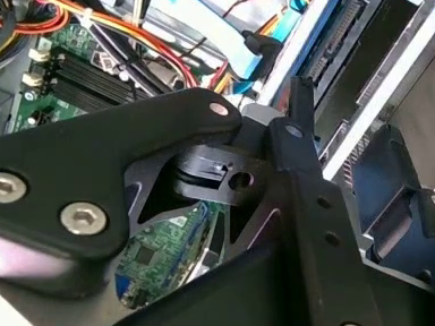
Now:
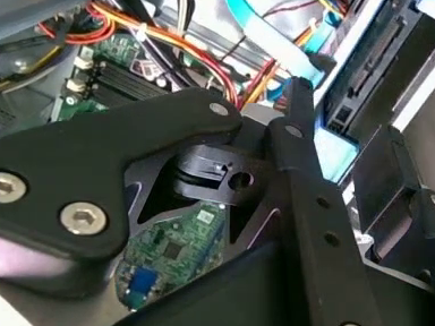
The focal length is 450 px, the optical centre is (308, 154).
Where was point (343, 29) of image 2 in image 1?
[305, 14]
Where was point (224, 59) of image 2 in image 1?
[192, 51]
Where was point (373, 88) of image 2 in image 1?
[334, 78]
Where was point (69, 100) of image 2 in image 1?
[28, 95]
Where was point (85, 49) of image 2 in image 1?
[43, 40]
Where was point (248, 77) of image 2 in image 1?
[216, 70]
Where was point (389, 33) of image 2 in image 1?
[349, 14]
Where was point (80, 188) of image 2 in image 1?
on the gripper
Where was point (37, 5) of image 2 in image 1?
out of view
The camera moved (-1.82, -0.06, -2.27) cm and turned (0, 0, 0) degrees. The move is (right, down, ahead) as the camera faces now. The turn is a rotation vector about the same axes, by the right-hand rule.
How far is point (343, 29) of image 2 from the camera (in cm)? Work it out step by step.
Match in image 1: (305, 14)
Lens distortion: small
Corrected for the turn = (305, 14) rotated by (0, 0, 0) degrees = (305, 14)
Parallax in x = 305 - 343 = -38 px
Pixels from centre = 305 - 308 = -3 px
Depth = (focal length * move right - pixels from centre * move ahead) / parallax = (450 * (-1.82) - (-3) * (-2.27)) / (-38) = (-819 - 6.81) / (-38) = -825.81 / (-38) = 21.7 cm
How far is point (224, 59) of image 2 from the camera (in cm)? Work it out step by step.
Match in image 1: (192, 51)
Lens distortion: small
Corrected for the turn = (192, 51) rotated by (0, 0, 0) degrees = (192, 51)
Parallax in x = 192 - 224 = -32 px
Pixels from centre = 192 - 308 = -116 px
Depth = (focal length * move right - pixels from centre * move ahead) / parallax = (450 * (-1.82) - (-116) * (-2.27)) / (-32) = (-819 - 263.32) / (-32) = -1082.32 / (-32) = 33.8 cm
